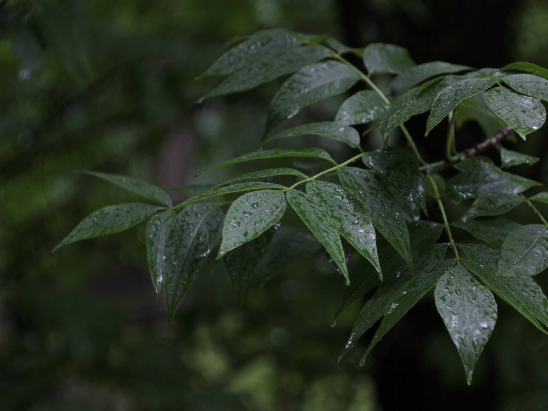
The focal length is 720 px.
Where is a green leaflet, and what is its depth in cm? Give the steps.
Position in the image: (274, 156)
Endpoints: (194, 176), (326, 152)
Size in pixels = √((326 - 194)² + (176 - 152)²) = 134 px
Real size ≈ 9.0 cm
Depth = focal length · real size / size in pixels = 720 · 9.0 / 134 = 48.4 cm
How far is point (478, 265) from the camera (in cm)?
45.6
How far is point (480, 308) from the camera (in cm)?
42.3
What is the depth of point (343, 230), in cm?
43.1
